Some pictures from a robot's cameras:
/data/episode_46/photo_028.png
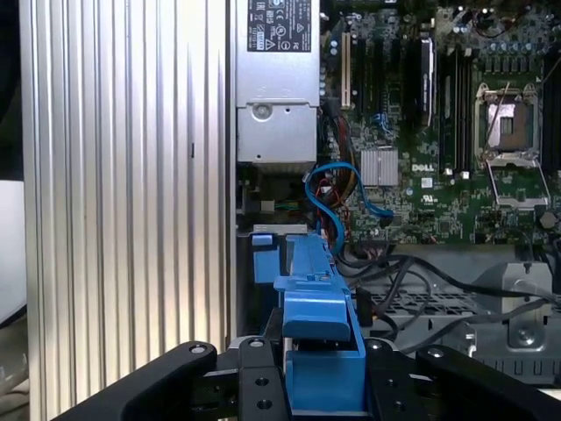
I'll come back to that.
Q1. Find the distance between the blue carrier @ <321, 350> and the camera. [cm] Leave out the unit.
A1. 11.1

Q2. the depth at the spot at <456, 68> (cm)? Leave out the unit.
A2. 39.4

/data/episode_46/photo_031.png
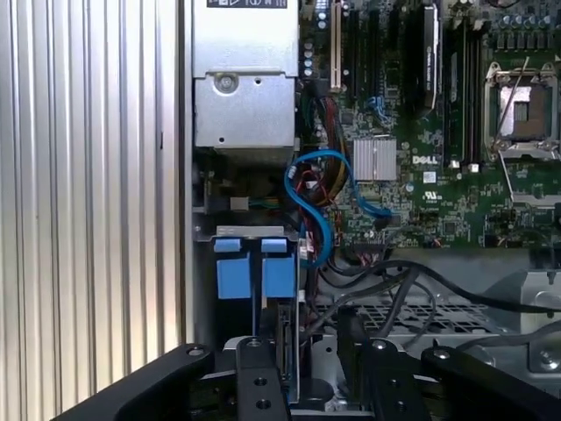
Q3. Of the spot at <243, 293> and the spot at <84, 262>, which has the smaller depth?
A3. spot at <243, 293>

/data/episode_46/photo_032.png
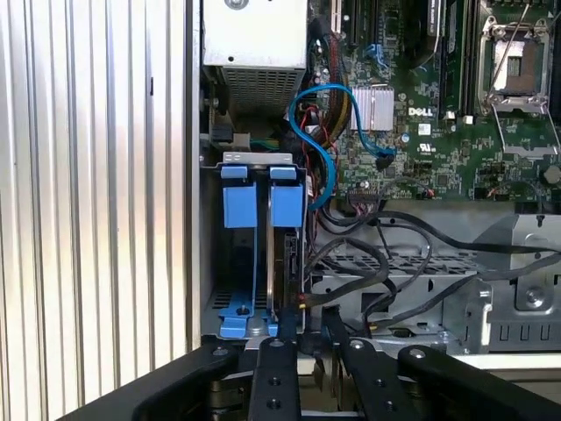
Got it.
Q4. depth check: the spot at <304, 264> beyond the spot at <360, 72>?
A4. nope

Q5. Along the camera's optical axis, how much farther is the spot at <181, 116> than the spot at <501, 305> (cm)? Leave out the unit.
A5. 5.9

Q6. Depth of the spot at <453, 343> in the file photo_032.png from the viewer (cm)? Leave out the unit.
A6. 26.6

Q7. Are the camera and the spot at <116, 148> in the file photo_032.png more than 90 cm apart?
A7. nope

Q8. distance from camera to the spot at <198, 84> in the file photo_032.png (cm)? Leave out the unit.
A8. 20.4

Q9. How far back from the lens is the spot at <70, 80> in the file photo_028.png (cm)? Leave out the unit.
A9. 42.9

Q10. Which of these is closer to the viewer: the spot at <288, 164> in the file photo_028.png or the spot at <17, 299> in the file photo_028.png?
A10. spot at <288, 164> in the file photo_028.png

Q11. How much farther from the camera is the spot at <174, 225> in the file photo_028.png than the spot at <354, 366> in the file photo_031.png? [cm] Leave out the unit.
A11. 31.4

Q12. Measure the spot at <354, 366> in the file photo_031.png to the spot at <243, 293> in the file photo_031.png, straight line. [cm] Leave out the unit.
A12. 12.0

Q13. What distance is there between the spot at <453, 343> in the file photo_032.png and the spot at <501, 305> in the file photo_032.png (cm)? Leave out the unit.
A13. 7.3

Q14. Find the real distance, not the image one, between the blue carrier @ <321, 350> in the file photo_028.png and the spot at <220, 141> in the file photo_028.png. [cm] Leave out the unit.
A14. 36.1

